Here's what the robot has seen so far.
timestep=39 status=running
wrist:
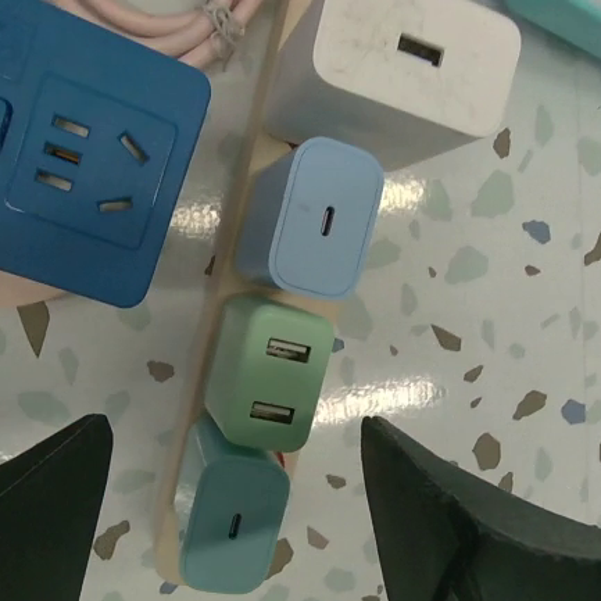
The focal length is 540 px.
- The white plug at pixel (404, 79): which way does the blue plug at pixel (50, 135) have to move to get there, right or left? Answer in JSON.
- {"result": "right"}
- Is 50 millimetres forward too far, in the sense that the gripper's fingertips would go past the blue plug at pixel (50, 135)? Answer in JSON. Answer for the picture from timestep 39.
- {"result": true}
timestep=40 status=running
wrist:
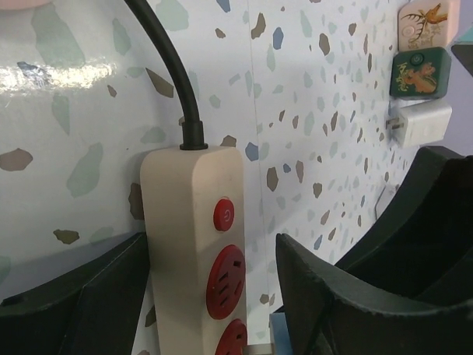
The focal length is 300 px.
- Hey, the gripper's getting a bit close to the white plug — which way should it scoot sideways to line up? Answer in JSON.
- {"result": "right"}
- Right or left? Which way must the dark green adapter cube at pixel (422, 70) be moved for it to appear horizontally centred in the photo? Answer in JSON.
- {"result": "left"}
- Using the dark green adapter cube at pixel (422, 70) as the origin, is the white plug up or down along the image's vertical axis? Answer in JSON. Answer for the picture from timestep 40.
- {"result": "down"}
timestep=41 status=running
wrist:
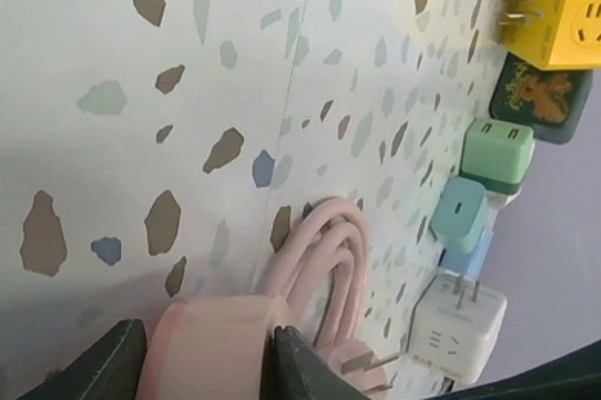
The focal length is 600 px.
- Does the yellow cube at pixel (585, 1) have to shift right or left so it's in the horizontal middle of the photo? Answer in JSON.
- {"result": "left"}
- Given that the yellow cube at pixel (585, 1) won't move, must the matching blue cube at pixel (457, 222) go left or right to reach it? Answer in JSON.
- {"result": "right"}
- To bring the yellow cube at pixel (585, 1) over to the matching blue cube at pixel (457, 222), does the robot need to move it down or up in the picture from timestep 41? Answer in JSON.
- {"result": "down"}
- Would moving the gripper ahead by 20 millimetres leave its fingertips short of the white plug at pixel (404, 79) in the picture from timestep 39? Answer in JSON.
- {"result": true}
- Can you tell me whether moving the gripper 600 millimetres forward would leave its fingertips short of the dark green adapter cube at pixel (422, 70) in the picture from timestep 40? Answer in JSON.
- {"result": false}
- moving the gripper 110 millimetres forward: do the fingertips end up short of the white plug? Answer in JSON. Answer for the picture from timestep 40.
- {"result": true}
